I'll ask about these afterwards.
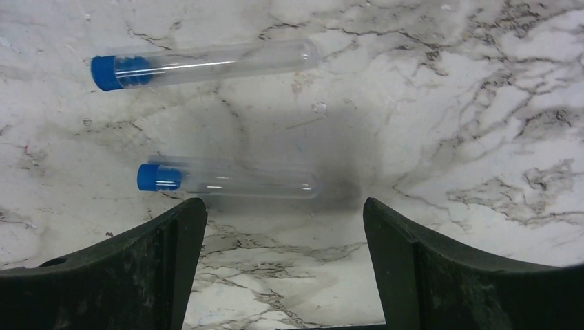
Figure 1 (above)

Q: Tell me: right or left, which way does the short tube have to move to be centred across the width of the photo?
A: Right.
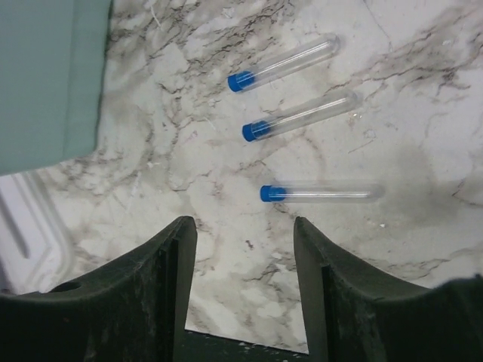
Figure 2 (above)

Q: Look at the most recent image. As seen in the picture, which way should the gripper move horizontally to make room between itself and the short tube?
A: Left.
